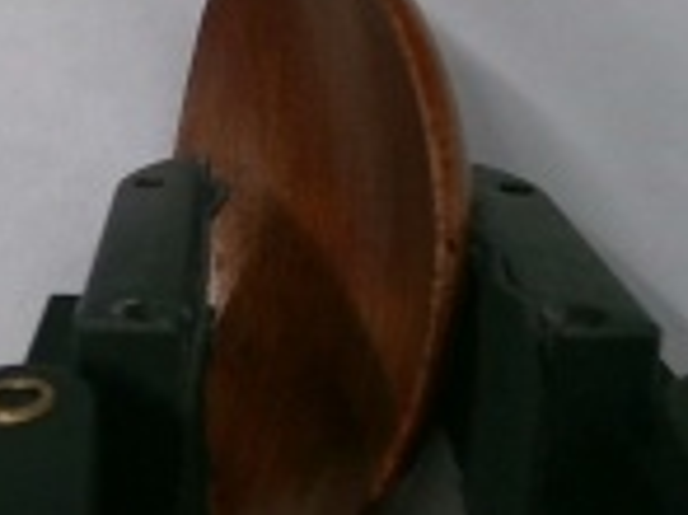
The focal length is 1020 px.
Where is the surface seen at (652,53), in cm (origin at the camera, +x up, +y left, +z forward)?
(2.4, -3.6, 12.4)

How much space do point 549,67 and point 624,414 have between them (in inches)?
2.43

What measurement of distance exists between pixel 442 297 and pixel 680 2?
0.214 ft

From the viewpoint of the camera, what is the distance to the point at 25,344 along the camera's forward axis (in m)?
0.113

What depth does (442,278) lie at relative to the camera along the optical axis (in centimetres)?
8.0

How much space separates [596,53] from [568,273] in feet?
0.178

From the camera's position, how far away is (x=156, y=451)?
0.070 m

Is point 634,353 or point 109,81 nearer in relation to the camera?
point 634,353

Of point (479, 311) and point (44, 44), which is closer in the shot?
point (479, 311)

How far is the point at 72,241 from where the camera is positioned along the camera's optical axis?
0.385 ft

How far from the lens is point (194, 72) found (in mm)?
112

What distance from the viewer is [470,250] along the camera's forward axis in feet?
0.275

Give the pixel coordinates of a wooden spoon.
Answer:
[320,236]

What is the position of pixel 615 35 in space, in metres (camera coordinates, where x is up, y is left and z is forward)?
(0.027, -0.032, 0.124)

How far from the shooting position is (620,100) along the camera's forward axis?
0.400ft

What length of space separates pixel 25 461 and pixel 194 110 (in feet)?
0.170

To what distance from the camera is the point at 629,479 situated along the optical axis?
7.2 cm
